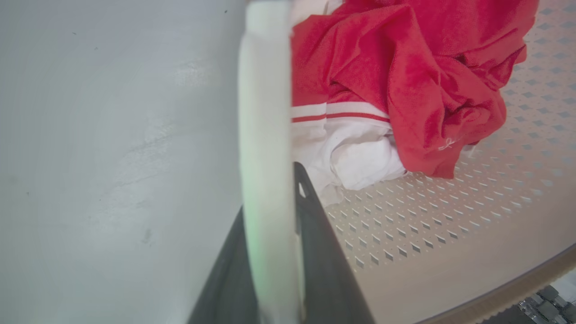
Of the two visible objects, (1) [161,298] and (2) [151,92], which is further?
(1) [161,298]

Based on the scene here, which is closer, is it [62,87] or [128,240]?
[62,87]

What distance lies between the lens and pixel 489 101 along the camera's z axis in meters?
0.206

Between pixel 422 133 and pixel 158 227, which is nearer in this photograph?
pixel 422 133

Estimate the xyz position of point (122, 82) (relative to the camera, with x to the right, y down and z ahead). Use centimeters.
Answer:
(-14.7, -6.5, 19.2)

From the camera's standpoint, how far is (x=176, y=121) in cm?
20.7

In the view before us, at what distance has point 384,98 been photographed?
187 mm

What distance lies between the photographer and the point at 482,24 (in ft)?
0.573

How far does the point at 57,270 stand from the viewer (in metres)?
0.245

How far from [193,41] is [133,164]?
131mm

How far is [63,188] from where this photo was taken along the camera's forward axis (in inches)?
8.31

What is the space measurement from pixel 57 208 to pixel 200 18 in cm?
23.9

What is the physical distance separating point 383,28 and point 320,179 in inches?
5.47

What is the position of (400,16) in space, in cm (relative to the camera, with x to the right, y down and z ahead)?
(8.9, -10.9, 17.1)

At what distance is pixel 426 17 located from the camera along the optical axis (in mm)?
175

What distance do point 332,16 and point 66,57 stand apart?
0.230 meters

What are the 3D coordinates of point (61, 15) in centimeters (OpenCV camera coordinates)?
(-18.7, -11.5, 16.9)

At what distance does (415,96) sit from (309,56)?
92mm

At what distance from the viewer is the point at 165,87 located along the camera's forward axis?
198 millimetres

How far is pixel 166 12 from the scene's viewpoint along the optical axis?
18.1 centimetres

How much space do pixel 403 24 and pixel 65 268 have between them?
0.433 meters
